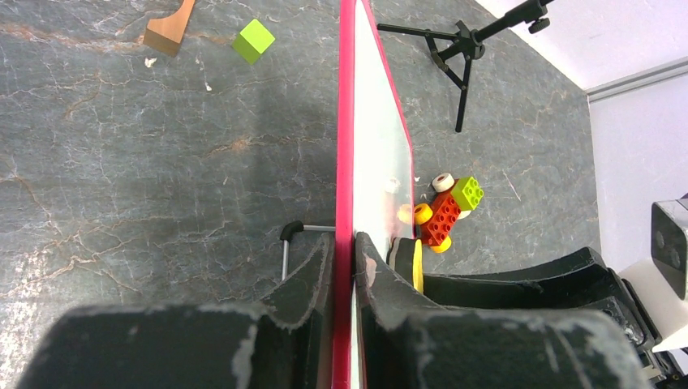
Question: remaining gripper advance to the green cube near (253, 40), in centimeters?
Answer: The green cube near (253, 40) is 22.9 centimeters ahead.

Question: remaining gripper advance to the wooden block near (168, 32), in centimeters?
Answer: The wooden block near (168, 32) is 19.5 centimeters ahead.

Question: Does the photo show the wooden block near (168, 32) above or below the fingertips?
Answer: The wooden block near (168, 32) appears above the fingertips in the photo.

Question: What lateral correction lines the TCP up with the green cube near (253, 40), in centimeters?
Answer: Best guess: 8.3 centimeters to the left.

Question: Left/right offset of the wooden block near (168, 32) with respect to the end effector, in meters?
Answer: For the wooden block near (168, 32): 0.140 meters to the left.

